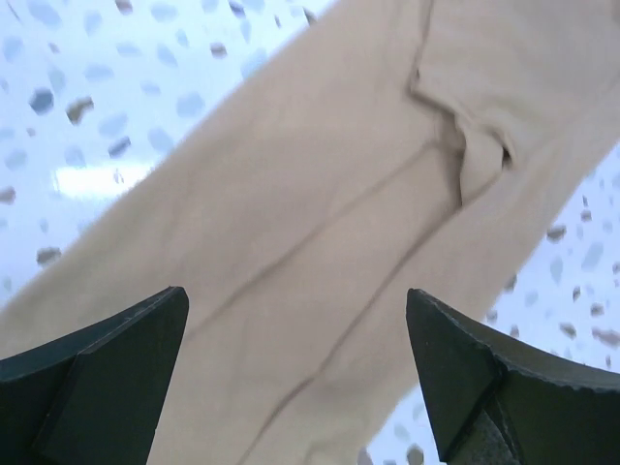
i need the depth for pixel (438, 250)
Around 11.0 in.
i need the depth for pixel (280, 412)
Around 10.6 in.
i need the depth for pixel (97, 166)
Around 9.6 in.
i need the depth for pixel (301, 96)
Around 10.4 in.
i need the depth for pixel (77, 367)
Around 3.1 in.
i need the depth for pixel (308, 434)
Around 10.8 in.
